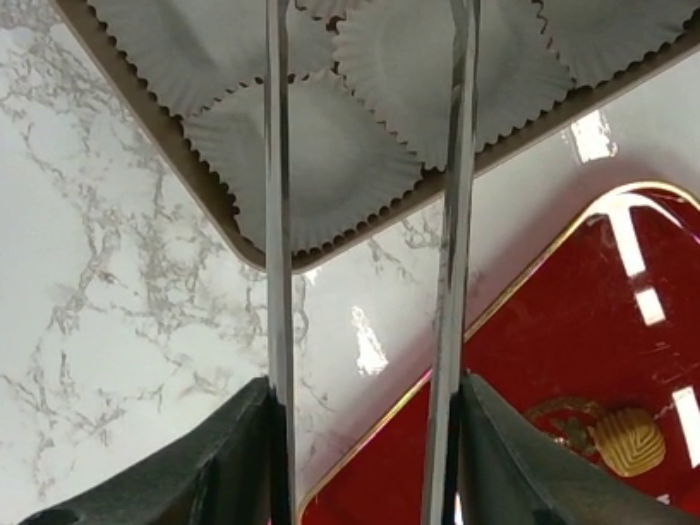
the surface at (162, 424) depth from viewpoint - 12.8 inches
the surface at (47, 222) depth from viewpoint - 11.4 inches
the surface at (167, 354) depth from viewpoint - 12.2 inches
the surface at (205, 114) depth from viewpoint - 9.6 inches
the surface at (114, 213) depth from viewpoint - 11.3 inches
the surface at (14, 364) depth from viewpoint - 12.4 inches
